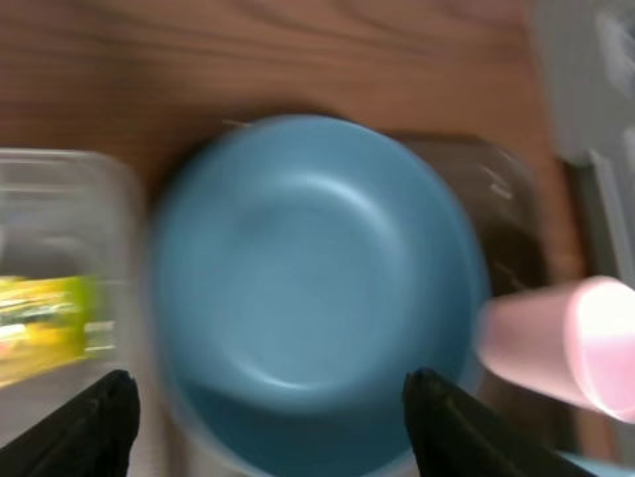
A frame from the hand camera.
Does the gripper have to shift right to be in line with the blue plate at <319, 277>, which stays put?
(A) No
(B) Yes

B

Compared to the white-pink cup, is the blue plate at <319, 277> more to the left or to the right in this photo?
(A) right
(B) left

B

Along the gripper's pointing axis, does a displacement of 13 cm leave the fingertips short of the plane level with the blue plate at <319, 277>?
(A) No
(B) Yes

B

